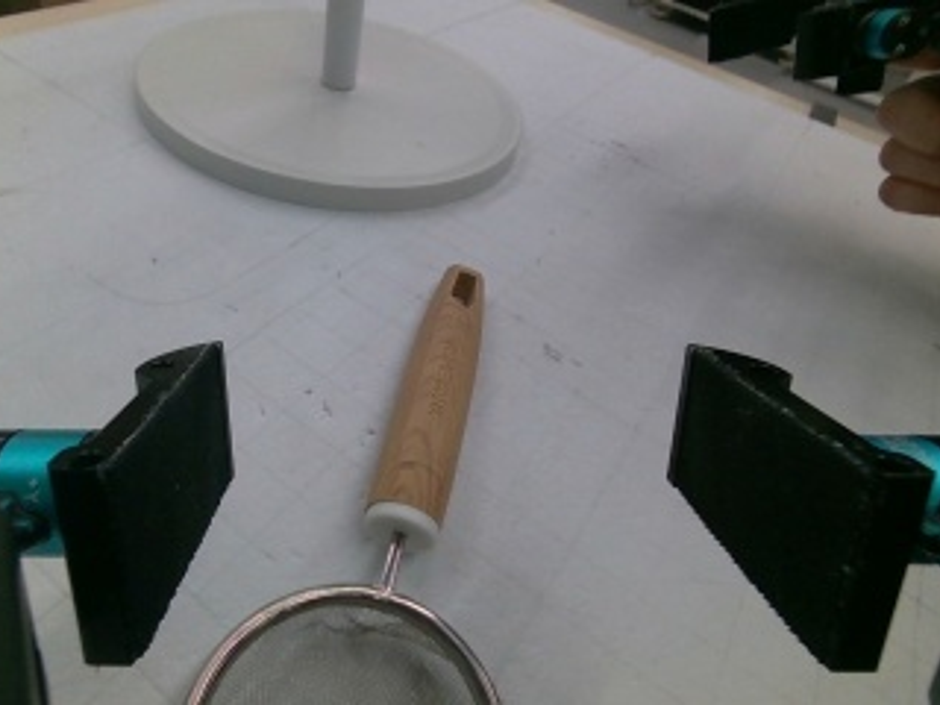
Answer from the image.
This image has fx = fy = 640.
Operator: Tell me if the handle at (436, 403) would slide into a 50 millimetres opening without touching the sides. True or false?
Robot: True
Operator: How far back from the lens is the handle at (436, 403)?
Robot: About 7.7 inches
